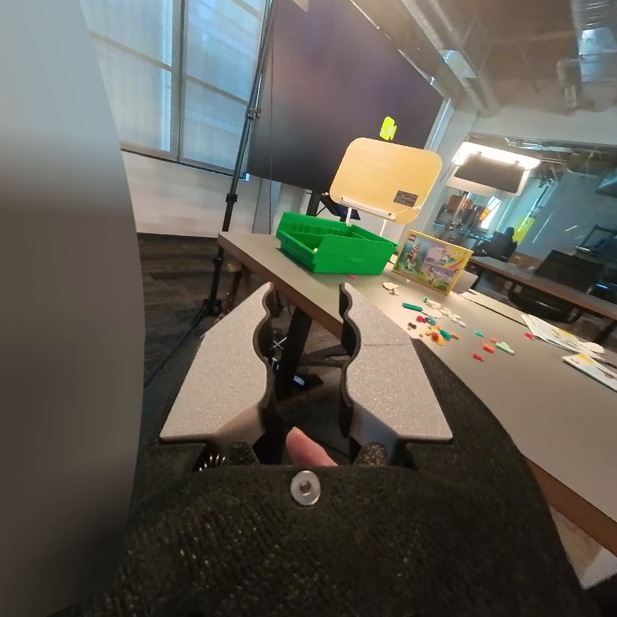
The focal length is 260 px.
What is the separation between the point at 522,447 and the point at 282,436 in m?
0.952

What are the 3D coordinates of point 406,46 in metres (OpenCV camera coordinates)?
(0.620, -1.654, 1.636)

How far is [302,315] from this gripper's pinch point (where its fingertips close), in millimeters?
893

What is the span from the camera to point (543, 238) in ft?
16.322

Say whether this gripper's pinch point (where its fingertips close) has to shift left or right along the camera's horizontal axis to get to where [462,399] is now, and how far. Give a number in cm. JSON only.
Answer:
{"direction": "right", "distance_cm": 4.3}

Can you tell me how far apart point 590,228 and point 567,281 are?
3.111 meters

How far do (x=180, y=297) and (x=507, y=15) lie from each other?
4533mm

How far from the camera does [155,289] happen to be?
73.43 inches

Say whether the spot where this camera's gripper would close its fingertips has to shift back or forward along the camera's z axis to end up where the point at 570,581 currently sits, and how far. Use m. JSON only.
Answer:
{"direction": "back", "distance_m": 0.111}

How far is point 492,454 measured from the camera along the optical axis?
5.9 centimetres

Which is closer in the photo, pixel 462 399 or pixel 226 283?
pixel 462 399

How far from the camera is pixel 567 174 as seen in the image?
4.647m

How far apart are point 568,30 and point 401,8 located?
3.049 meters

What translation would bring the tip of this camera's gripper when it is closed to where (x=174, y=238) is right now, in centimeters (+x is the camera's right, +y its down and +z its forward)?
(-146.3, -75.3, 268.4)

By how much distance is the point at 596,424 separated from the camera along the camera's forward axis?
0.387 m

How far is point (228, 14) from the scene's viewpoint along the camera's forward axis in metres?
2.249

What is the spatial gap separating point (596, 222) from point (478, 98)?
9.788 feet

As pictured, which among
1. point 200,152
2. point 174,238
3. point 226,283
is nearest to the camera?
point 226,283

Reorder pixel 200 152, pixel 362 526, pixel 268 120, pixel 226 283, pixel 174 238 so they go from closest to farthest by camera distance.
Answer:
pixel 362 526 → pixel 268 120 → pixel 226 283 → pixel 200 152 → pixel 174 238

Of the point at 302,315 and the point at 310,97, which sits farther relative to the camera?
the point at 310,97

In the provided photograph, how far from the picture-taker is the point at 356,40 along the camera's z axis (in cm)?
153.3

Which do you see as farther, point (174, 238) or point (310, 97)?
point (174, 238)

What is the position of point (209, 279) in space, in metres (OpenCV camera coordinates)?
(-0.857, -0.248, 2.231)

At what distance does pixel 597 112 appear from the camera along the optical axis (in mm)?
3568

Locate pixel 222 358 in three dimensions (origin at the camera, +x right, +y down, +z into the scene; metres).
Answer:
(-0.028, 0.017, 0.086)

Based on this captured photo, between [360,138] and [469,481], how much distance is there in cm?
109.6

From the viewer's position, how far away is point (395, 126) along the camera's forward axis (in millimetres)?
2056
